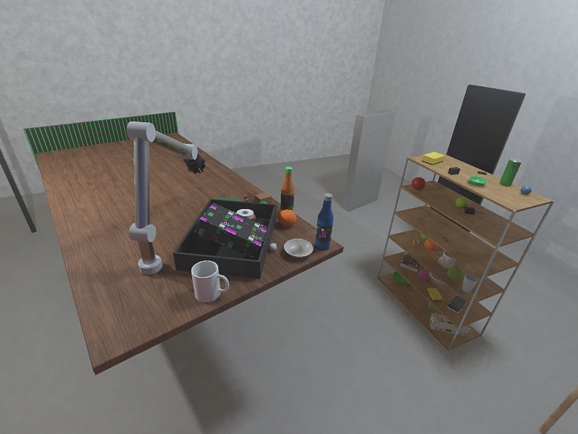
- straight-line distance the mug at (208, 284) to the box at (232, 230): 0.233 meters
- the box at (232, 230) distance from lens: 1.131 meters
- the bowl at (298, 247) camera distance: 1.257 meters
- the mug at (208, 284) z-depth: 0.965 meters
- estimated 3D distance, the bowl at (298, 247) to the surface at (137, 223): 0.584 meters
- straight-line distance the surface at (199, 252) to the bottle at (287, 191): 0.450 meters
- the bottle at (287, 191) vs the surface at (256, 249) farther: The bottle at (287, 191)
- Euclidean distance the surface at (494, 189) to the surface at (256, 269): 1.268 meters
